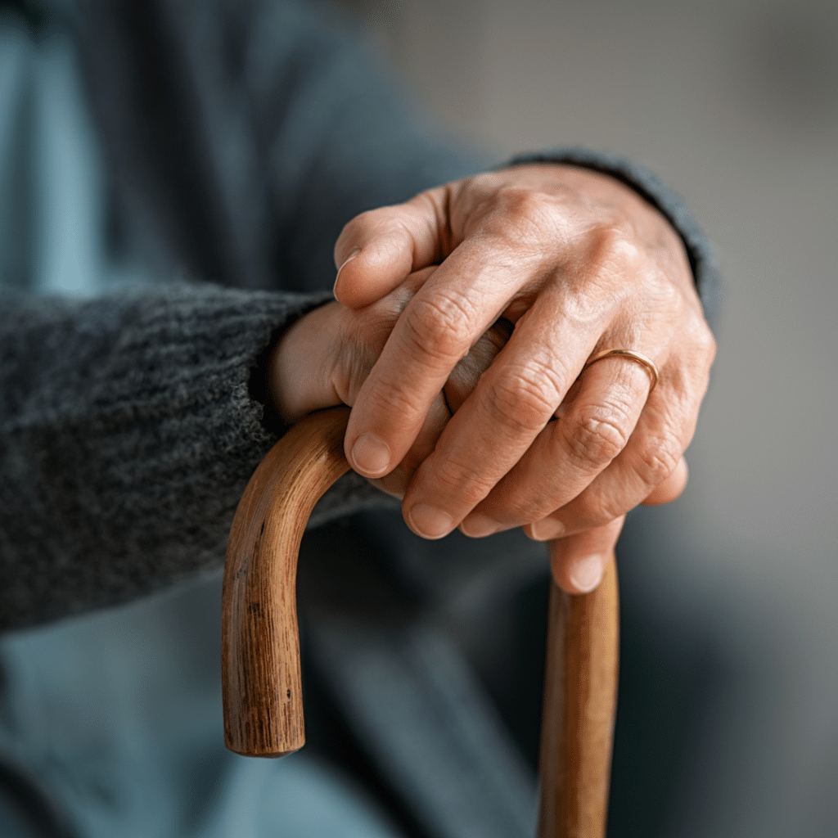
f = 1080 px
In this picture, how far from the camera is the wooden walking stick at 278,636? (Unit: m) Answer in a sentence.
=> Along the camera's viewing axis, the wooden walking stick at 278,636 is 0.293 metres out.
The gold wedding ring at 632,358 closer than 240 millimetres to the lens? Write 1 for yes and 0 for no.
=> 0
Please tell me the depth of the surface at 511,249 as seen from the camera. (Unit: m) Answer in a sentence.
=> In this image, the depth of the surface at 511,249 is roughly 0.318 metres.
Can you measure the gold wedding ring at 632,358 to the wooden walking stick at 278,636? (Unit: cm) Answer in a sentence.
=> Going straight from the gold wedding ring at 632,358 to the wooden walking stick at 278,636 covers 12.9 centimetres.
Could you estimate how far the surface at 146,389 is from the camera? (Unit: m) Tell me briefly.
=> The depth of the surface at 146,389 is 0.381 metres.
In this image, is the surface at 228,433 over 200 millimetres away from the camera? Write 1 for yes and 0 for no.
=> 1
